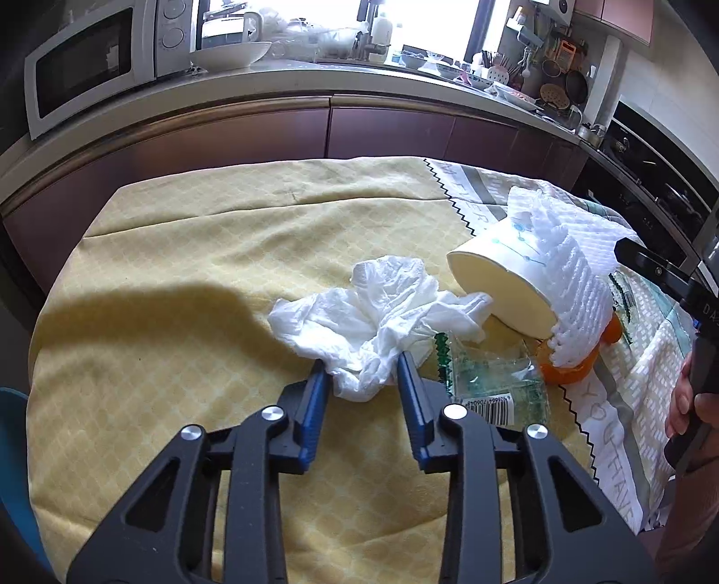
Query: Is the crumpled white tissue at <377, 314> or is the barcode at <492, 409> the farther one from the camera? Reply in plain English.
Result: Of the pair the crumpled white tissue at <377, 314> and the barcode at <492, 409>, the one farther out is the crumpled white tissue.
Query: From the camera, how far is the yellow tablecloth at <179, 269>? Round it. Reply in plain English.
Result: The estimated depth of the yellow tablecloth at <179, 269> from the camera is 15 cm.
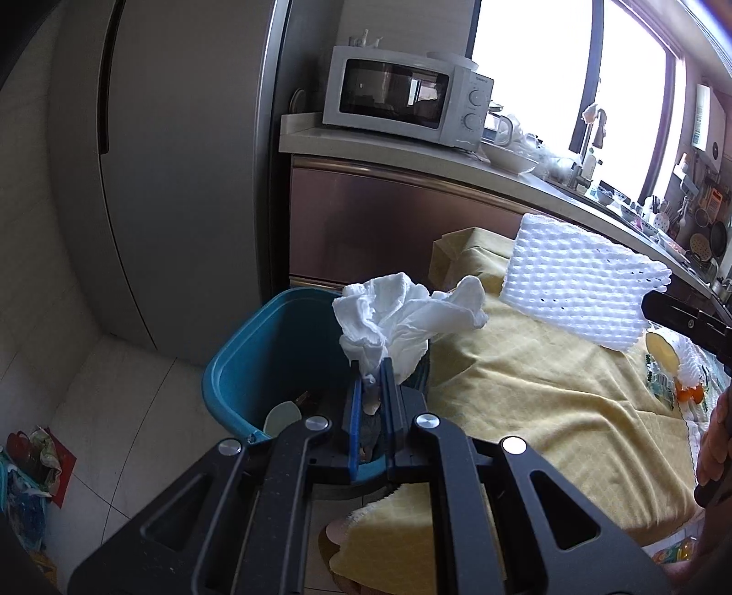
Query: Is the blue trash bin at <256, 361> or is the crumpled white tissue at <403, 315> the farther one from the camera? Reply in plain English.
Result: Of the pair the blue trash bin at <256, 361> and the crumpled white tissue at <403, 315>, the one farther out is the blue trash bin.
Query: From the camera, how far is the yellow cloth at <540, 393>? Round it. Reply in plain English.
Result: The estimated depth of the yellow cloth at <540, 393> from the camera is 20 cm.
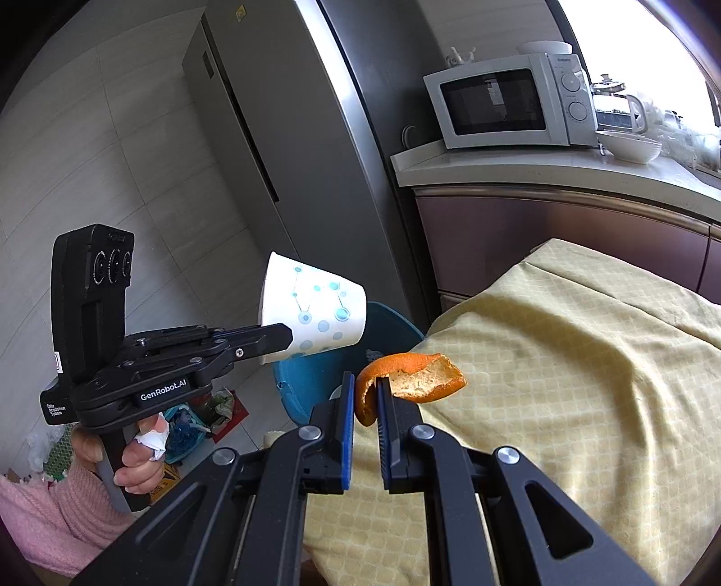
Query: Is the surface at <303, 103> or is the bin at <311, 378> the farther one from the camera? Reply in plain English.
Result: Of the pair the surface at <303, 103> and the bin at <311, 378>, the one farther out is the surface at <303, 103>.
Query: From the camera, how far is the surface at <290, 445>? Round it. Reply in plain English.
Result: The estimated depth of the surface at <290, 445> from the camera is 7 cm.
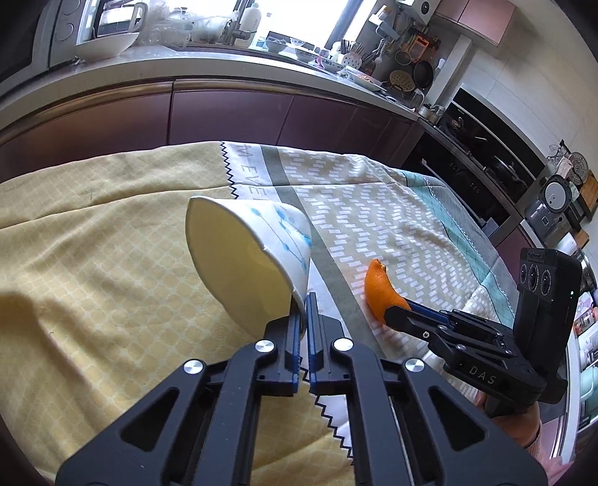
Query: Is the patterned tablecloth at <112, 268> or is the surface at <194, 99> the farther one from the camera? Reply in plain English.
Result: Of the pair the patterned tablecloth at <112, 268> and the surface at <194, 99>, the one farther out is the surface at <194, 99>.
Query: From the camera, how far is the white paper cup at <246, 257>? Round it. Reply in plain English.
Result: The estimated depth of the white paper cup at <246, 257> from the camera is 12 cm.
